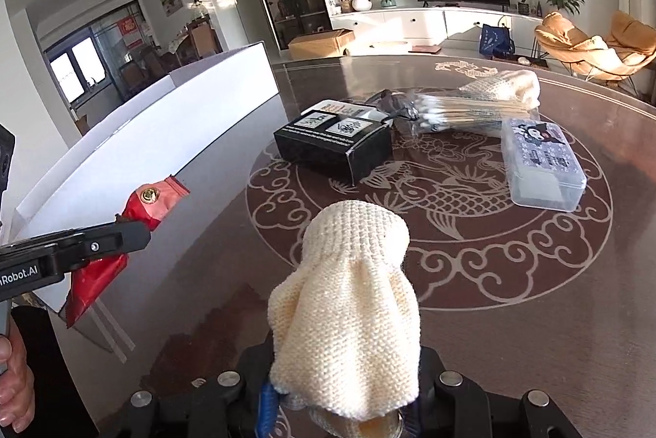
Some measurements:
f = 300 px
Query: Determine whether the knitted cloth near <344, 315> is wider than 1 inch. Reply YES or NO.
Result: YES
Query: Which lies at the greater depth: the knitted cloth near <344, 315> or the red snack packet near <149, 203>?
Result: red snack packet
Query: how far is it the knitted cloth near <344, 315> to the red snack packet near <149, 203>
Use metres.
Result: 0.166
